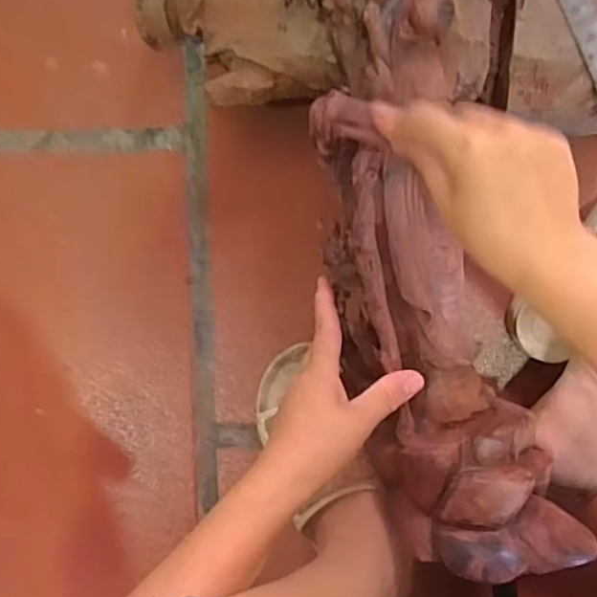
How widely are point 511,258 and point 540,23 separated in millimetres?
200

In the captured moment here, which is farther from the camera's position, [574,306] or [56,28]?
[56,28]

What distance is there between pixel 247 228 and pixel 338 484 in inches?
9.19

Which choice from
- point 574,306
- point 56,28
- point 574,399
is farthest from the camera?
point 56,28

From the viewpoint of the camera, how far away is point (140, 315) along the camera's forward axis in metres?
0.58

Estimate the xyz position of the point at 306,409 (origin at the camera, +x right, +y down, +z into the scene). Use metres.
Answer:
(0.009, 0.073, 0.391)

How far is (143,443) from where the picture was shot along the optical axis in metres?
0.57

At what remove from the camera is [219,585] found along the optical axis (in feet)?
1.12

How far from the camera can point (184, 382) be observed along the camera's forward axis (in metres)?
0.57

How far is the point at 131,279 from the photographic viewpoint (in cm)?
58.5

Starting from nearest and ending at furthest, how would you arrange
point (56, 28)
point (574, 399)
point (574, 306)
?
point (574, 306)
point (574, 399)
point (56, 28)

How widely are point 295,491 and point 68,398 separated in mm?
300

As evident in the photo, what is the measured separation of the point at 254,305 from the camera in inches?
22.12

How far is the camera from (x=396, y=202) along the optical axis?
1.348ft

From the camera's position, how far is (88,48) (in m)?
0.59

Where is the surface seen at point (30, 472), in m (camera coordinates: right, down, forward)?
(-0.232, 0.162, 0.585)

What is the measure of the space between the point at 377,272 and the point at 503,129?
0.383 feet

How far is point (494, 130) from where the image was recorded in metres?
0.33

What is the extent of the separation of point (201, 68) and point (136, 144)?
0.09 metres

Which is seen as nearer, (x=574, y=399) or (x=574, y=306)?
(x=574, y=306)

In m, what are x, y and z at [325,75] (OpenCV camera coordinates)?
(0.026, -0.154, 0.468)

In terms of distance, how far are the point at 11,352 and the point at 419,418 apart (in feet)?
1.23
